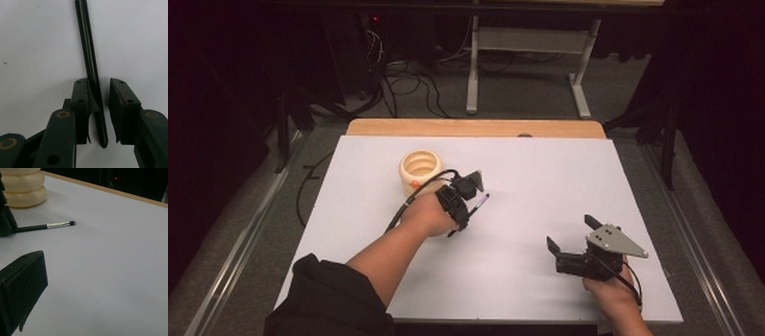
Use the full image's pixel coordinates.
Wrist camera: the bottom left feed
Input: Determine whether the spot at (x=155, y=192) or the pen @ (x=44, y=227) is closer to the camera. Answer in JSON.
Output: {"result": "pen @ (x=44, y=227)"}
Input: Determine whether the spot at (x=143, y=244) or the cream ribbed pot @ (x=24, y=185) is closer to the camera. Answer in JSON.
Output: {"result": "spot at (x=143, y=244)"}
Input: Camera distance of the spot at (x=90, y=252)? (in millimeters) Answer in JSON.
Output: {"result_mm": 233}
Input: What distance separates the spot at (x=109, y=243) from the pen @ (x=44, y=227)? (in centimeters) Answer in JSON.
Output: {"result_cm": 11.8}
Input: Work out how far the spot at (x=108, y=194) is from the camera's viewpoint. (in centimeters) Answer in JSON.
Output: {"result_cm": 43.0}
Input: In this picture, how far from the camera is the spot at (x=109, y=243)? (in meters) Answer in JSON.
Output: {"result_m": 0.248}
